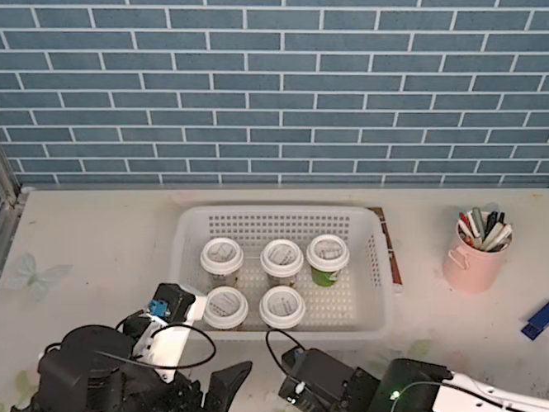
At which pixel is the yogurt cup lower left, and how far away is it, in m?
(222, 258), 1.023 m
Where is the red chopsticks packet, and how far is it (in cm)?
(397, 268), 109.4 cm
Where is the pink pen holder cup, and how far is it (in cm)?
(472, 266), 101.4 cm
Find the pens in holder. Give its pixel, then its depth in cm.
(491, 232), 102.6 cm
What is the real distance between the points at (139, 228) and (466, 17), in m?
0.694
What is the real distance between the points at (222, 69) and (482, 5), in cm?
44.1
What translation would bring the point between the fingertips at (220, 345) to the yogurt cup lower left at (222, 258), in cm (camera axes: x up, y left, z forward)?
9.0, 2.8, 33.0
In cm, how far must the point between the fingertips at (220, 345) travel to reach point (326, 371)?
14.3
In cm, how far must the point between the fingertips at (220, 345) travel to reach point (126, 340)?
18.2
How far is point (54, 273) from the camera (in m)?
1.094
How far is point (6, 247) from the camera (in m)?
1.152
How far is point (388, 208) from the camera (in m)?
1.198
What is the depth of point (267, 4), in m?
0.963
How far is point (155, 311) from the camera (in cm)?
56.3
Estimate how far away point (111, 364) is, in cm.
49.9
